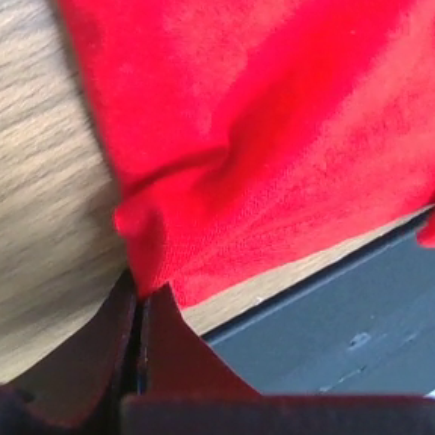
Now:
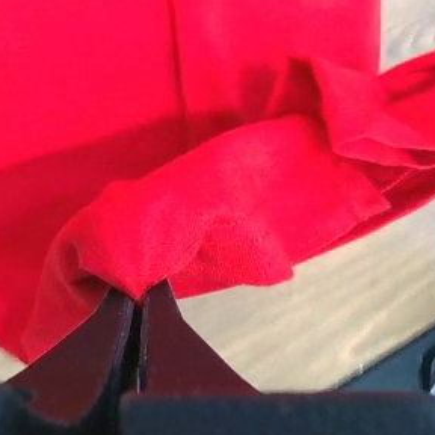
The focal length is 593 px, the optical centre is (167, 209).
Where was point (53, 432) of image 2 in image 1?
on the gripper
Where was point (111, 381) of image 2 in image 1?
on the gripper
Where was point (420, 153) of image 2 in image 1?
out of view
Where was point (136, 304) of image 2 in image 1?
on the gripper
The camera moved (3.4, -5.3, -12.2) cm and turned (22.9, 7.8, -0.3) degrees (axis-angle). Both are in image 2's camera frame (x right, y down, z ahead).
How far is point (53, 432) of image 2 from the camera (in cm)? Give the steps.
Match in image 1: it moves with the camera, so can't triangulate
Depth by eye: about 4.2 cm
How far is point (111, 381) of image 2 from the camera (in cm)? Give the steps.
Match in image 1: it moves with the camera, so can't triangulate
Depth by eye: about 8.1 cm
